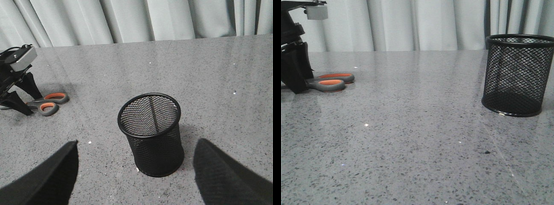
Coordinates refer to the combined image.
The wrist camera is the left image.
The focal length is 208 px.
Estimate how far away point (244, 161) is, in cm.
30.6
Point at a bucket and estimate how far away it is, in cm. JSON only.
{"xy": [155, 136], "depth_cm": 26.2}
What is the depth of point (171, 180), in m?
0.308
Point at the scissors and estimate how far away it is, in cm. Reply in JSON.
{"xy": [49, 103], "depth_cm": 51.2}
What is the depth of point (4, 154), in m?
0.425
